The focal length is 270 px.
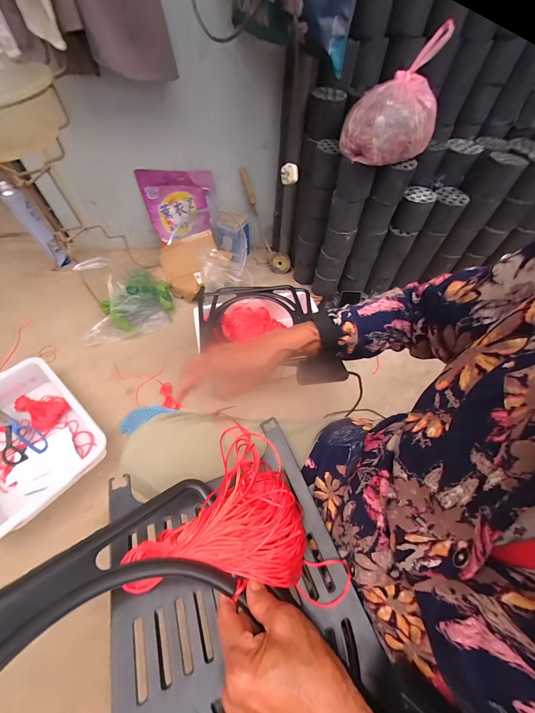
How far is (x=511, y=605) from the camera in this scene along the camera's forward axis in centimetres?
15.6

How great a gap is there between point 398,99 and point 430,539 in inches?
33.79

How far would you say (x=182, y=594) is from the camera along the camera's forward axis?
0.276 meters

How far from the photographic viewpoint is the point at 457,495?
20.6cm

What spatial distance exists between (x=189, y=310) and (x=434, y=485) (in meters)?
0.983

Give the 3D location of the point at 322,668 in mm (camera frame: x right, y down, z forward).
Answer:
(39, 224, 192)

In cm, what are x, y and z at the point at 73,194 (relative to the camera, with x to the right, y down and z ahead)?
(-75.0, -62.7, 103.3)

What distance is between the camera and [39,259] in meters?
1.224

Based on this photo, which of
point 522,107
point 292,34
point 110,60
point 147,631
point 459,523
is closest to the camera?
point 459,523

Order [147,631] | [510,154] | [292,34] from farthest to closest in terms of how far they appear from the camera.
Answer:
[510,154]
[292,34]
[147,631]

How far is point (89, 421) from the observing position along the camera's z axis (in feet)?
2.368

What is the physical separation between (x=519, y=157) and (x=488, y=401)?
1021 mm

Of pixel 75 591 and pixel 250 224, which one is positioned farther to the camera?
pixel 250 224

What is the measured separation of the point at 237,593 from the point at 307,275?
3.577ft

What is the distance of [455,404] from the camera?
24.8 cm

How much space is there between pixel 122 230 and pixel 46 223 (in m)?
0.270

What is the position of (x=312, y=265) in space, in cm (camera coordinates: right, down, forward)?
(19.0, -38.0, 112.0)

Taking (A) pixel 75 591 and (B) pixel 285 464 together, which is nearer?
(A) pixel 75 591

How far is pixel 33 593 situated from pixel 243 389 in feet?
2.269

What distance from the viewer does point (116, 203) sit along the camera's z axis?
1.100 metres

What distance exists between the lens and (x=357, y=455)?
36.1 cm

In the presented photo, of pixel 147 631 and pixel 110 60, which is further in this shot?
pixel 110 60

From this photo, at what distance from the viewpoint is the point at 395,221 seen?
2.828 ft
